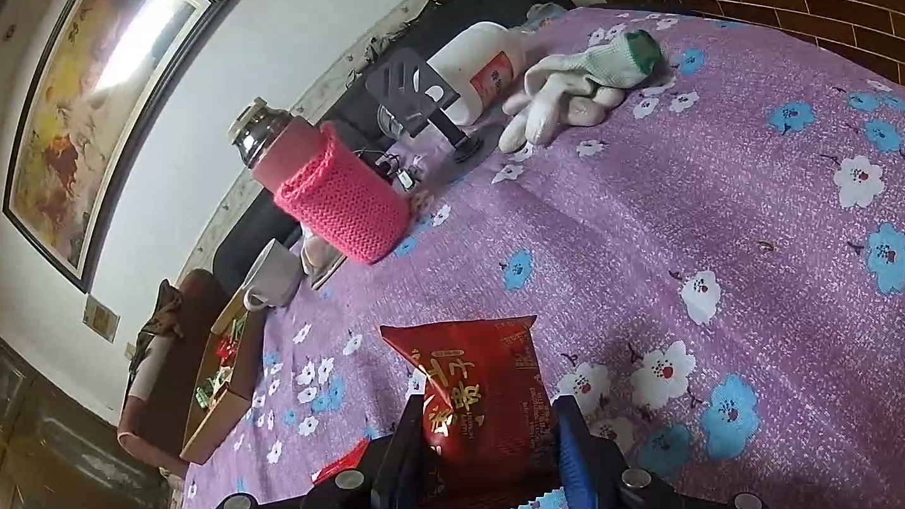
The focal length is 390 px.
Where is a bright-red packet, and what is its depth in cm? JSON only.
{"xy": [487, 416], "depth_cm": 10.1}
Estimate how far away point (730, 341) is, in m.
0.117
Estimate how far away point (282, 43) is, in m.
1.137
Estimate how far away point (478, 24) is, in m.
0.350
